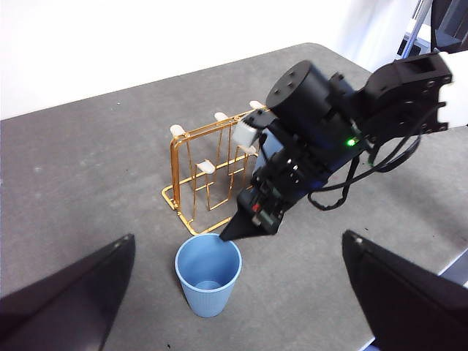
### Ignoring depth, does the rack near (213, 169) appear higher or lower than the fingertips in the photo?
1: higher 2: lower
1

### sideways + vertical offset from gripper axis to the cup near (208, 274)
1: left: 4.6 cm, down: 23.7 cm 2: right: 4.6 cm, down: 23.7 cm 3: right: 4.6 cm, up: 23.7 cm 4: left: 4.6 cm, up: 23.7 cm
1

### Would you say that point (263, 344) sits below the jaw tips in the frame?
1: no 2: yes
2

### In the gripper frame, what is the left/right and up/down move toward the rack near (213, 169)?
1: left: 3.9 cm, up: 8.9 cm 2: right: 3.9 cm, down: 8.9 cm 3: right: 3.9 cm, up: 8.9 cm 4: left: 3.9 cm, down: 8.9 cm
4

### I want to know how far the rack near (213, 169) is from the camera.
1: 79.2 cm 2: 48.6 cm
2

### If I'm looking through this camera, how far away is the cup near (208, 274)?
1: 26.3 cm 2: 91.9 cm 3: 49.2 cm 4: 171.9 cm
3

